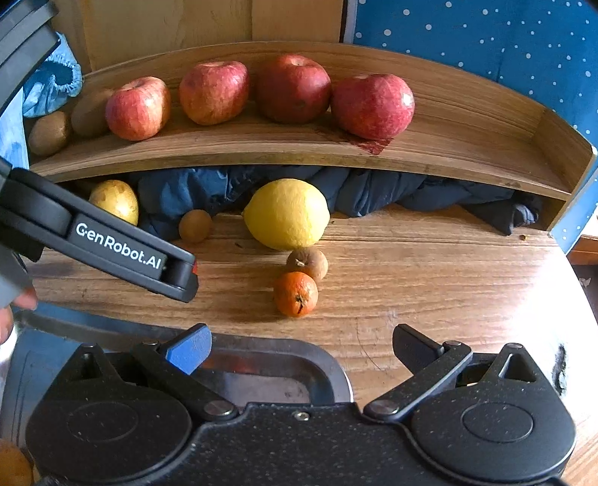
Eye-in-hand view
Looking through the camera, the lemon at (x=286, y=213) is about 192 millimetres away.
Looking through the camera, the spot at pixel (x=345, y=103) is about 201 millimetres away.
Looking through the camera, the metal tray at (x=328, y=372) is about 150 millimetres away.
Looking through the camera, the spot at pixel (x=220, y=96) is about 199 millimetres away.
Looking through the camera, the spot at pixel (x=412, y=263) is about 223 millimetres away.
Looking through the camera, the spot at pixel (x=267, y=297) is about 198 millimetres away.
